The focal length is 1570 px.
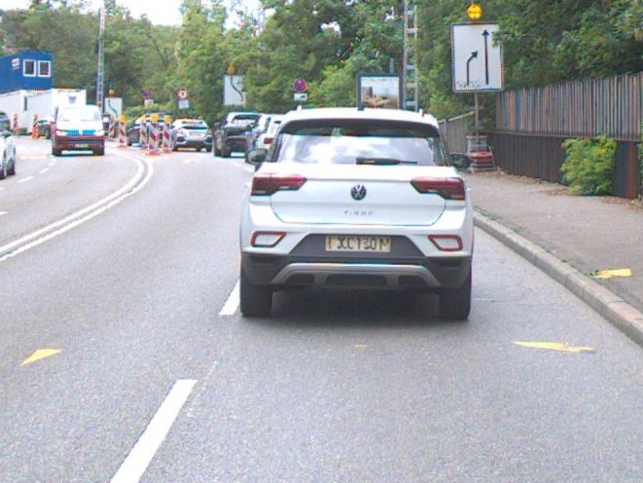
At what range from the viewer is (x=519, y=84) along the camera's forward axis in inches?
1568

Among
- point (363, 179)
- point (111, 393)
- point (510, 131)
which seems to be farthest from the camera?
point (510, 131)

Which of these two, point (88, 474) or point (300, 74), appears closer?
point (88, 474)

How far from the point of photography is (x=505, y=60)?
46.9 metres

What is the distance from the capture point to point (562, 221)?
20.8 metres

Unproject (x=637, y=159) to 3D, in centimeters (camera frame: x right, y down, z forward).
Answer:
(503, -124, 2466)

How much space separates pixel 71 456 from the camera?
7.38m

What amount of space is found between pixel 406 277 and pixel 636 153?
1444cm

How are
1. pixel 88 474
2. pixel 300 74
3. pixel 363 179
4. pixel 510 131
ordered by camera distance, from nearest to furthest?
pixel 88 474 → pixel 363 179 → pixel 510 131 → pixel 300 74

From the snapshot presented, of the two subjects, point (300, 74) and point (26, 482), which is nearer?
point (26, 482)

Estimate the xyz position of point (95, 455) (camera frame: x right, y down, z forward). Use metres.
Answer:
(-1.01, 0.92, 7.39)

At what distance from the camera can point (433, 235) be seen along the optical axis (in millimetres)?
11065

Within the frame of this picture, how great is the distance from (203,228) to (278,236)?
35.9ft

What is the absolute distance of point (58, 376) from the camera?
31.3ft

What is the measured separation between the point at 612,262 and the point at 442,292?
14.6 ft

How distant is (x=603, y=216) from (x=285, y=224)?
10.8 m

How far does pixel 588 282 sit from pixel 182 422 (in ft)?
21.9

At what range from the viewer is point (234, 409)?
8460 mm

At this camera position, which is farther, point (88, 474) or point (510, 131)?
point (510, 131)

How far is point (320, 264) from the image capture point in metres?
11.0

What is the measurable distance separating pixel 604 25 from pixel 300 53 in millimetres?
46248

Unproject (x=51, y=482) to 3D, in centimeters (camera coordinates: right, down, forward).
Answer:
(-112, 95, 686)

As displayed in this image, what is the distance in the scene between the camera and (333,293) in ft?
37.2
